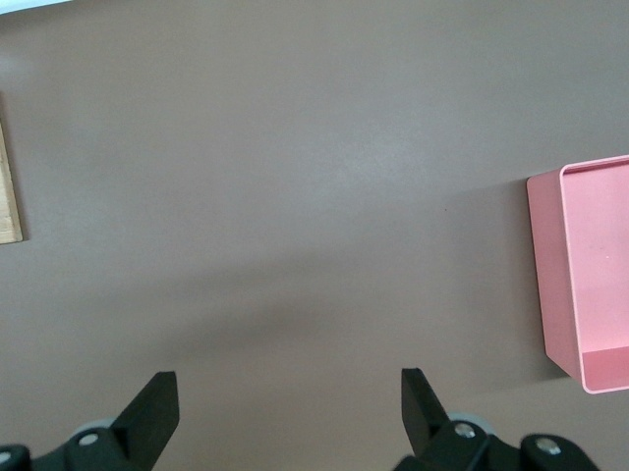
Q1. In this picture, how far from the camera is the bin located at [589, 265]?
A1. 60 centimeters.

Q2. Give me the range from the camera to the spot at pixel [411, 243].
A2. 61 centimeters.

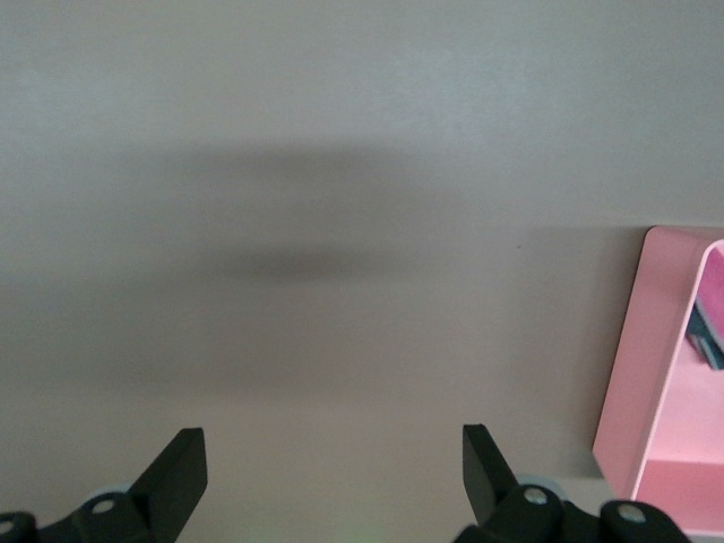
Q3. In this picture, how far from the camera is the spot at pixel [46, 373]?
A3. 54 centimeters.

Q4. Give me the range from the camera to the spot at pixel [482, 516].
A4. 12 centimeters.

